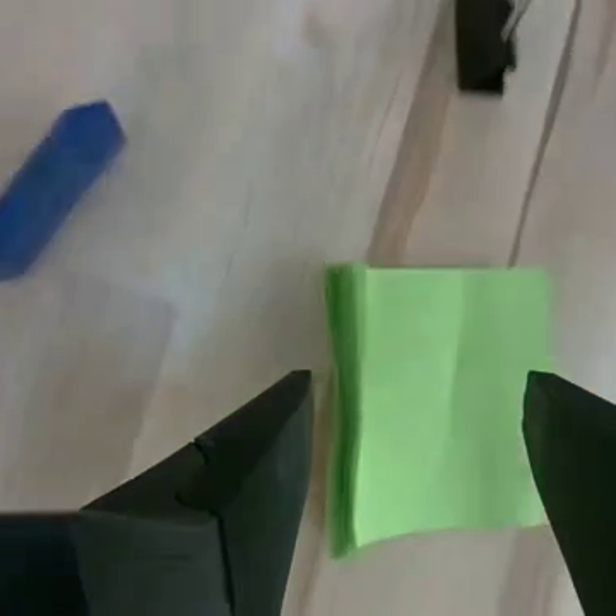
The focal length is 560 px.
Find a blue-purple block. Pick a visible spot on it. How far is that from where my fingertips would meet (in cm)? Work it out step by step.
Where the fingertips would meet: pixel (429, 398), depth: about 10.9 cm
Blue-purple block: pixel (35, 168), depth: about 12.3 cm
Ahead = object depth - fingertip depth = 12.3 - 10.9 = 1.4 cm
Right of the fingertips: about -8.6 cm
Down from the fingertips: about -4.9 cm
Total distance = sqrt(ahead^2 + right^2 + down^2) = sqrt(1.4^2 + (-8.6)^2 + (-4.9)^2) = 10.0 cm
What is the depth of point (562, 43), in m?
0.180
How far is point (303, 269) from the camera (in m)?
0.153
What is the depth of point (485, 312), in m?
0.166
